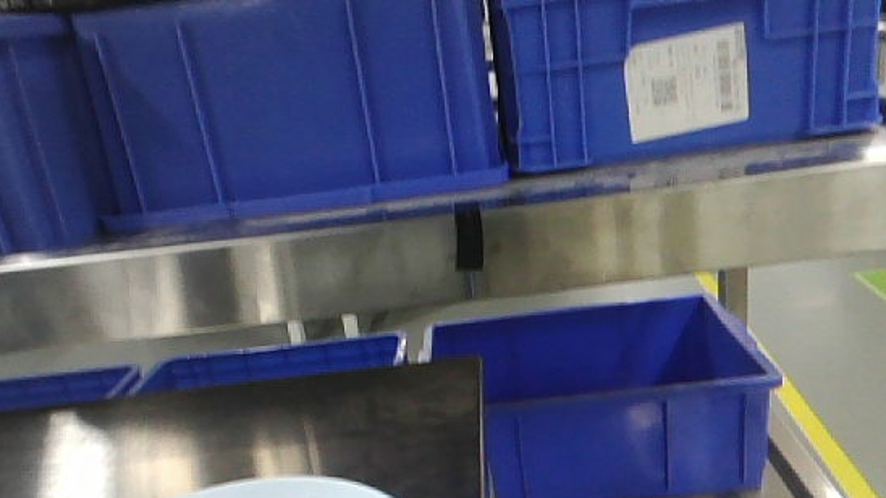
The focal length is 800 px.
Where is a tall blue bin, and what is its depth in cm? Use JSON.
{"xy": [254, 105], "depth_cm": 68.5}
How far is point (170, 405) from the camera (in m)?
0.56
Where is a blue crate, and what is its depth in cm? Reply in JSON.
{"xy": [621, 403], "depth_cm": 106.9}
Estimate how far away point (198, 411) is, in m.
0.55
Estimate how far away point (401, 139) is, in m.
0.69
